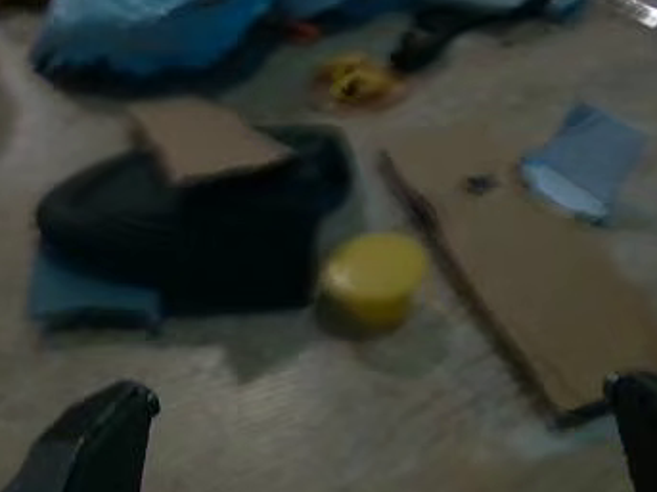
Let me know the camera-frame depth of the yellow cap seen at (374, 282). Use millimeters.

229 mm

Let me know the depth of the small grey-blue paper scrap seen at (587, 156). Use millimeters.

276 mm

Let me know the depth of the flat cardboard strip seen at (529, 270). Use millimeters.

240 mm

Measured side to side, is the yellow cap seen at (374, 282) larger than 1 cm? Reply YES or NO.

YES

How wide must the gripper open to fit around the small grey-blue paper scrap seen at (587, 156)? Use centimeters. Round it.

3 cm

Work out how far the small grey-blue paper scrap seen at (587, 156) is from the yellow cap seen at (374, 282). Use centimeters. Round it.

10 cm

